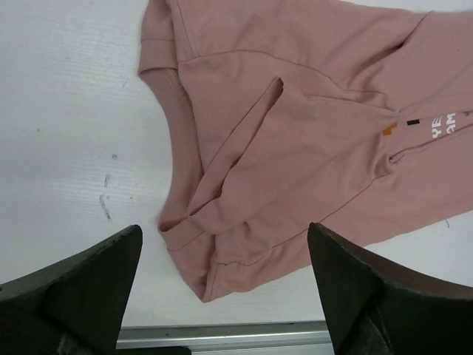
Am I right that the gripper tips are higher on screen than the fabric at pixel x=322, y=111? no
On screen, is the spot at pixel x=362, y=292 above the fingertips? no
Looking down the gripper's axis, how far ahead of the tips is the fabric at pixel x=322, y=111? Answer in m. 0.153
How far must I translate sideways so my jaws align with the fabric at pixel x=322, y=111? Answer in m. 0.088 right
